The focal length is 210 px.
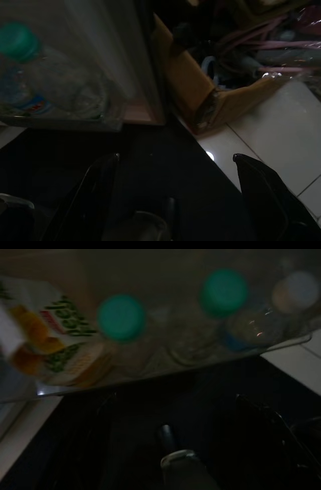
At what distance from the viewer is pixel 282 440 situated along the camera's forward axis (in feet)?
0.240
